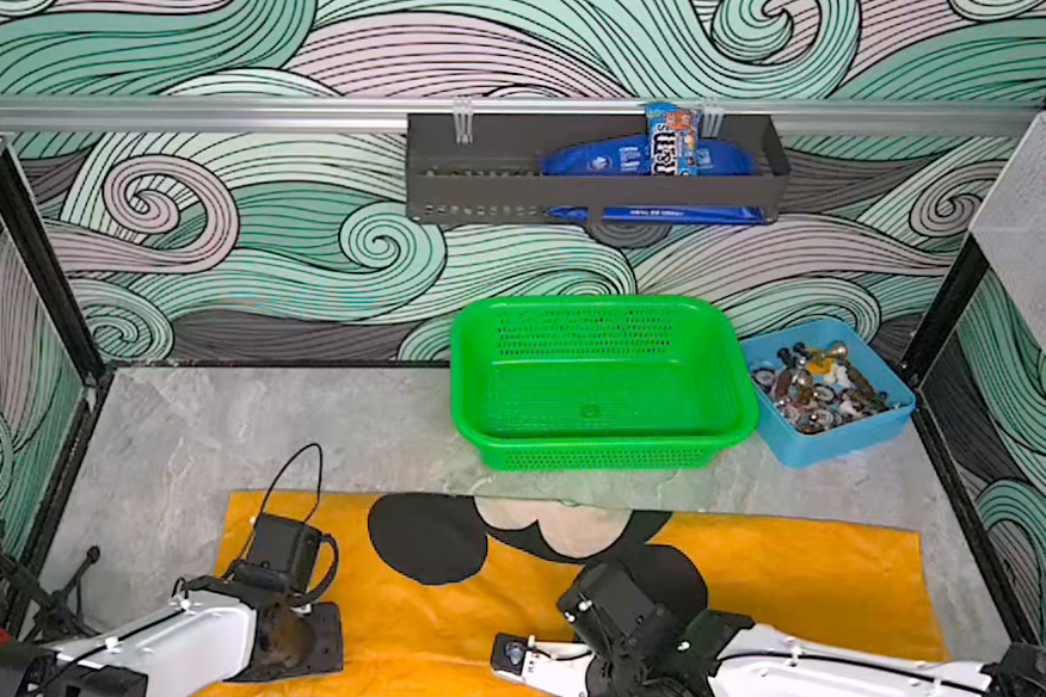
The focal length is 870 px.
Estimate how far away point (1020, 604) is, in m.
1.04
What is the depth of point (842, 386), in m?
1.21
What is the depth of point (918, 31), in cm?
91.7
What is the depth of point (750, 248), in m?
1.14
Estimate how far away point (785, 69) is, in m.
0.95
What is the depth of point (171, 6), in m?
0.89
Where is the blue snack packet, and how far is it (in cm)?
(674, 142), 91.5 cm
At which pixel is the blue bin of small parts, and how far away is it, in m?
(823, 390), 1.199 m
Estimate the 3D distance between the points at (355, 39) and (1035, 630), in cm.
103.0
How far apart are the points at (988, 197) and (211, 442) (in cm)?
96.9
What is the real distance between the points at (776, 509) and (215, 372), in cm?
77.9
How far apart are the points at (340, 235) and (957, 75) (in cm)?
73.5
